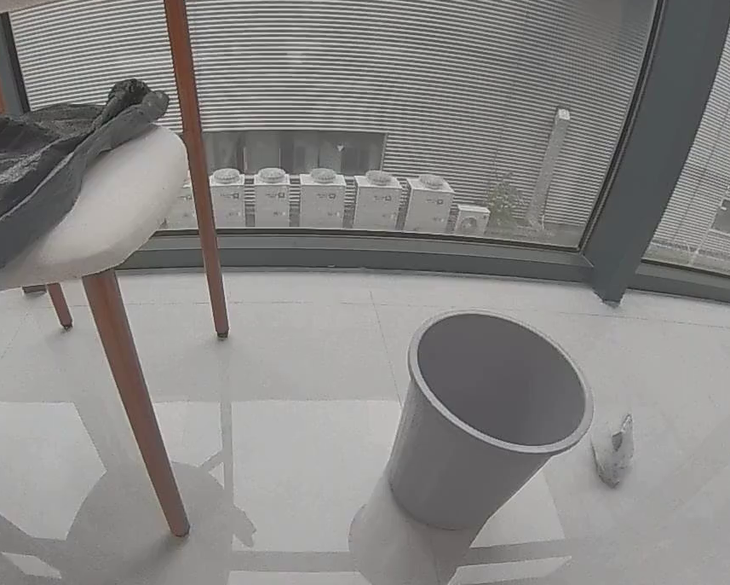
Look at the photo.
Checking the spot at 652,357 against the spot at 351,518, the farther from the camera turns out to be the spot at 652,357.
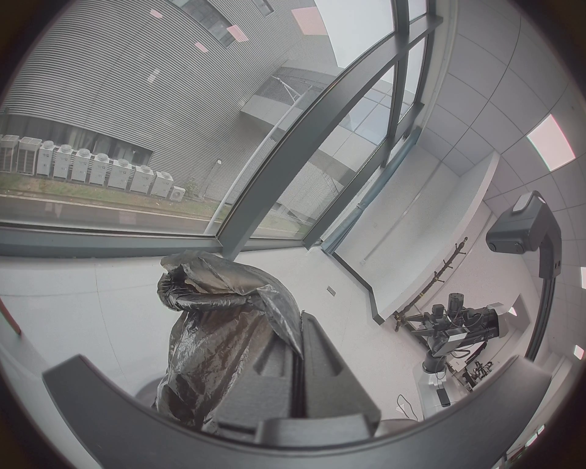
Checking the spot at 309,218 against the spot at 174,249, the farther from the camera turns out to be the spot at 309,218.
